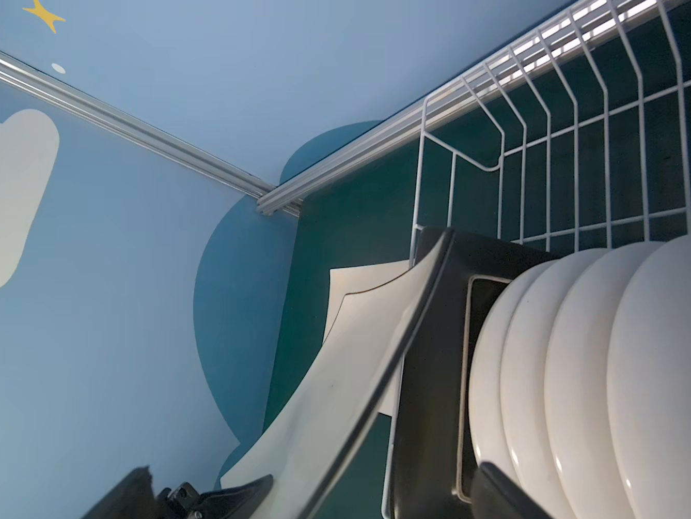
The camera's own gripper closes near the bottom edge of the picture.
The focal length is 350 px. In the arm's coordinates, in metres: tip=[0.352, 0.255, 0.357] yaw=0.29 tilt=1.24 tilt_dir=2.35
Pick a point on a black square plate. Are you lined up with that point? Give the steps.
Black square plate: pixel (424, 376)
Spot straight below the gripper: (567, 484)
Gap right in the image ≈ -0.053 m
Gap up in the image ≈ 0.061 m
Image right, in the arm's axes = (cos(yaw), sin(yaw)) = (cos(0.29), sin(0.29)) = (0.958, 0.286)
Image up, in the arm's axes = (-sin(yaw), cos(yaw)) = (-0.286, 0.958)
Move = gap right × image right + gap up × image up = -0.053 × (0.958, 0.286) + 0.061 × (-0.286, 0.958) = (-0.068, 0.043) m
Goal = tip + move = (0.352, 0.255) + (-0.068, 0.043) = (0.284, 0.298) m
Distance to move = √((-0.068)² + 0.043²) = 0.080 m
Lined up (within 0.02 m)? 0.080 ≥ 0.02, so no
